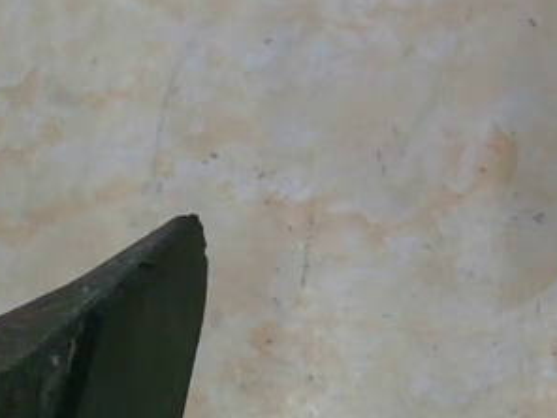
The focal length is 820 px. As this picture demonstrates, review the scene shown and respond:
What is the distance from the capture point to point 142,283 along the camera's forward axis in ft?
0.38

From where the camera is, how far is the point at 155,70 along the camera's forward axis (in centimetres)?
33.5

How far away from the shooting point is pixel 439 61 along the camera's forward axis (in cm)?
27.5

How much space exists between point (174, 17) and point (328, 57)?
2.78 inches

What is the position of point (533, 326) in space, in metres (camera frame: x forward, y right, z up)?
(0.265, 0.085, -0.039)

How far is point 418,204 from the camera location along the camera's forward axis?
0.28 m

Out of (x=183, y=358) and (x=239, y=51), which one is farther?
(x=239, y=51)

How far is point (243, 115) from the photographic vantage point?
31.6 cm

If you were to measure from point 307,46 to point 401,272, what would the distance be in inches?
3.53

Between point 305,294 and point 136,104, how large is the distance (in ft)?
0.34

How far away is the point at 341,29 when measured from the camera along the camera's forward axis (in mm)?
293

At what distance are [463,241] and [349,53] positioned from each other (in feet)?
0.26

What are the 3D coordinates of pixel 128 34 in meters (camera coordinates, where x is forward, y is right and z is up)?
(0.340, -0.060, 0.072)

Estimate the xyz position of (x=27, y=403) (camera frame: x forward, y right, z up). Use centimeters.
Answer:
(8.4, -2.3, -1.8)

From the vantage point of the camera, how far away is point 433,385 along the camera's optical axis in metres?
0.28

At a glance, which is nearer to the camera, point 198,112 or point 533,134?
point 533,134

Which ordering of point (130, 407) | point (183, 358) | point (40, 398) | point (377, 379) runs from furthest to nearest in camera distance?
point (377, 379), point (183, 358), point (130, 407), point (40, 398)

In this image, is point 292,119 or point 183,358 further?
point 292,119

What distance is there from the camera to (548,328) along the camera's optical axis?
0.26 metres

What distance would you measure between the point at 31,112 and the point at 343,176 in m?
0.15

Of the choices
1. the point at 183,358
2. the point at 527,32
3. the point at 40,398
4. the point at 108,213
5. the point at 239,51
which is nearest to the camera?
the point at 40,398

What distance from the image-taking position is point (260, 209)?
1.031ft

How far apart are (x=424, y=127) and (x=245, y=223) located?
0.263 feet
